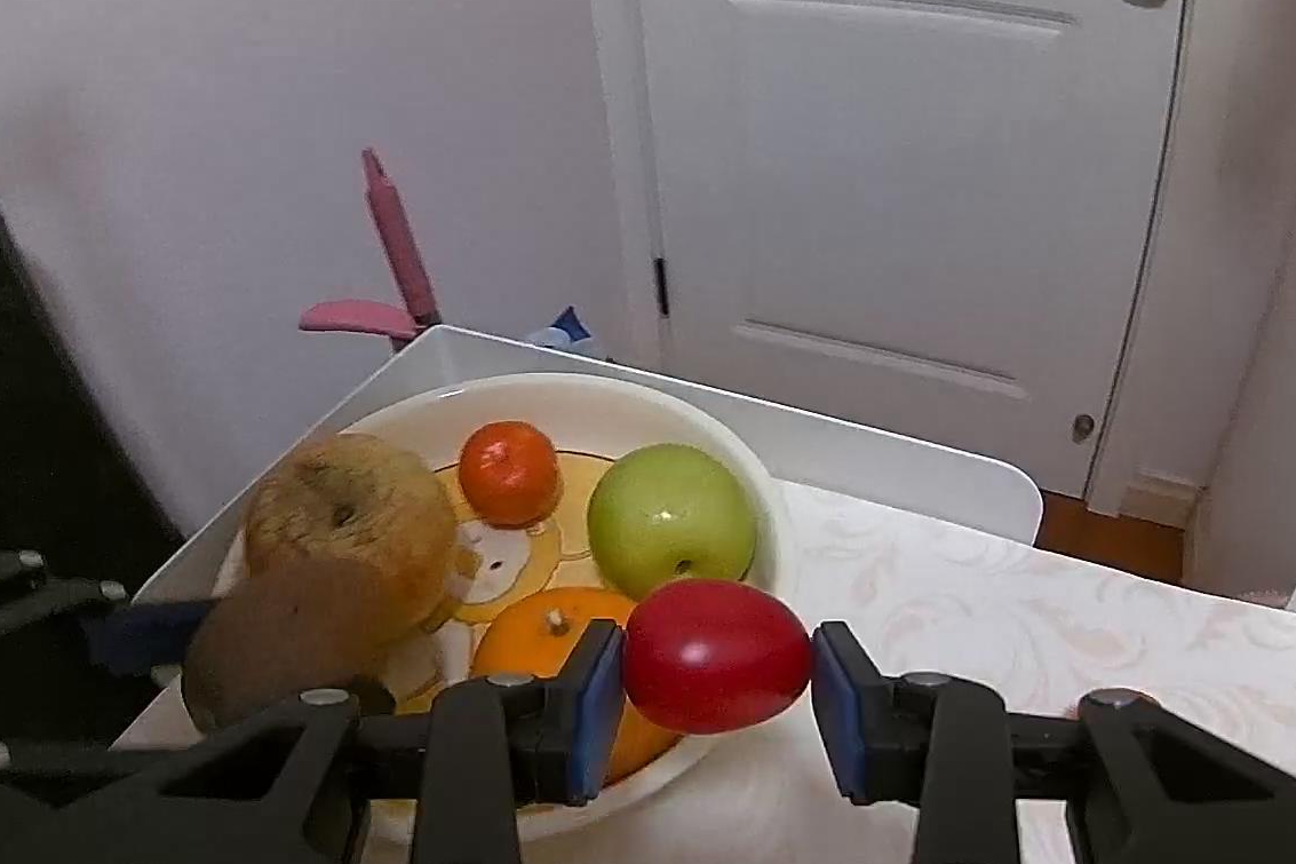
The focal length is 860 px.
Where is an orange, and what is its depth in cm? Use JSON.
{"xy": [506, 466], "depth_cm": 30.5}
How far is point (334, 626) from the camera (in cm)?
18.2
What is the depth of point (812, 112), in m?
1.133
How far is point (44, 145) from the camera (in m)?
0.506
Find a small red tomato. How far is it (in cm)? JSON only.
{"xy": [715, 657], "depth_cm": 12.8}
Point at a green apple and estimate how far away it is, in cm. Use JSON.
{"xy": [672, 513], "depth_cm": 26.1}
